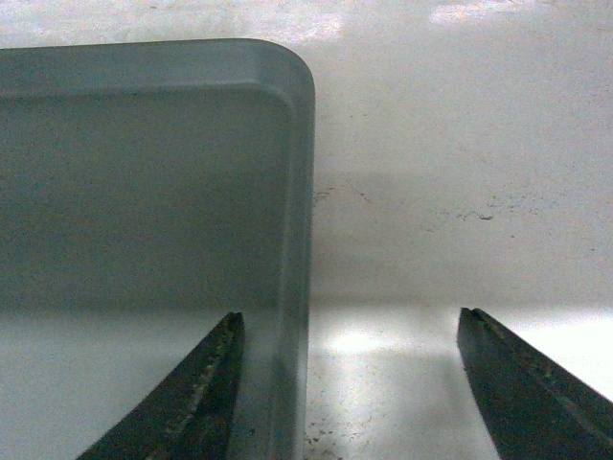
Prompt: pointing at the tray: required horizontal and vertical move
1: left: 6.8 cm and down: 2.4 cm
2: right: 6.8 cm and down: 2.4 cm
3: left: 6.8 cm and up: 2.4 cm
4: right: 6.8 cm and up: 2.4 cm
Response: 3

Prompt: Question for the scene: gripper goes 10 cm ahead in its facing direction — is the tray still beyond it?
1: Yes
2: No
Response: 2

